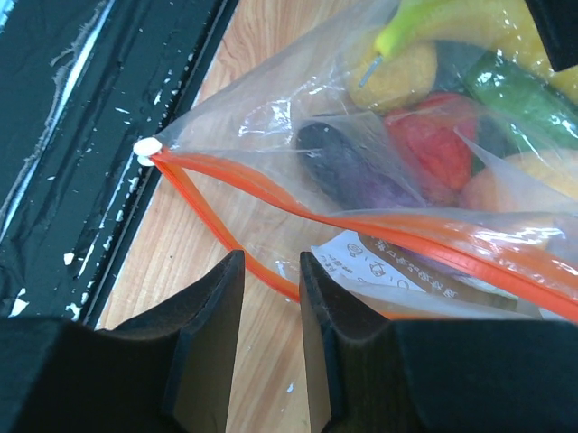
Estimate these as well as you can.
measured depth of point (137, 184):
238 millimetres
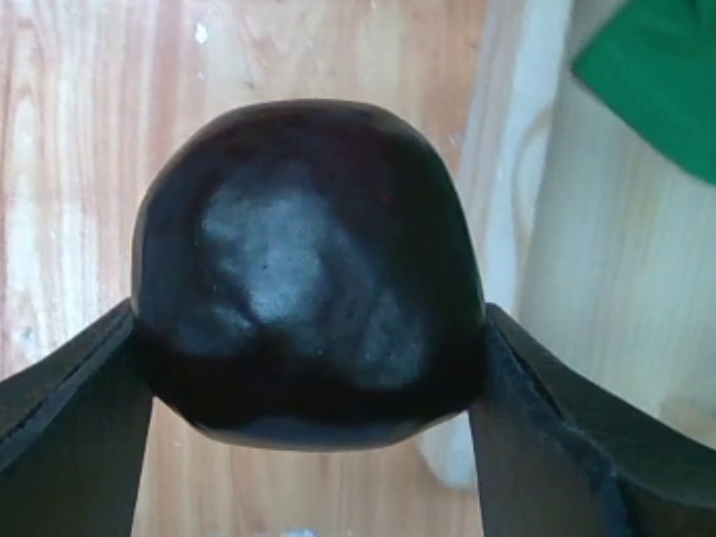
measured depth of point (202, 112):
293 millimetres
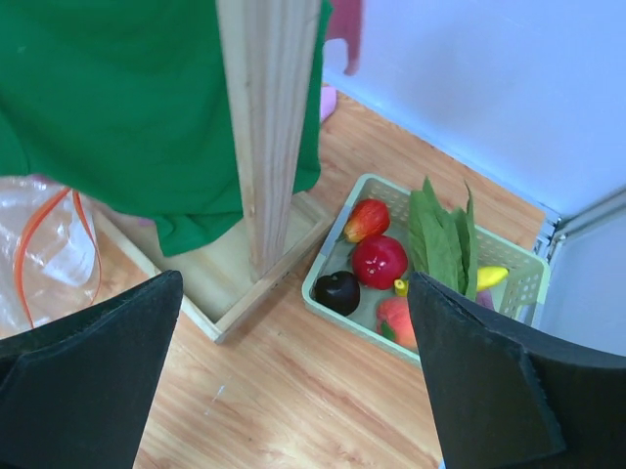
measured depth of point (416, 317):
140 millimetres
